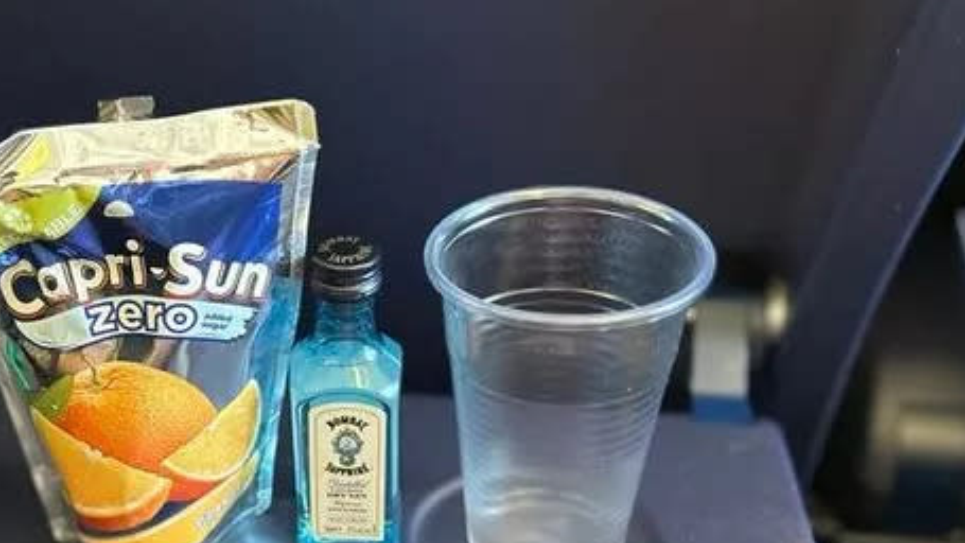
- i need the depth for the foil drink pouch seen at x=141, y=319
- 699 mm
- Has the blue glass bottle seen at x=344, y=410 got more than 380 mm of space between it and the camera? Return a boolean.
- true
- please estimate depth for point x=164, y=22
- 745 mm
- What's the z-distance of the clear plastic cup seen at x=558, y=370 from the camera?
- 721 mm
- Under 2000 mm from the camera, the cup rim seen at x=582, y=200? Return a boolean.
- true
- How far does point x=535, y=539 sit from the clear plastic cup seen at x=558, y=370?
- 56 mm
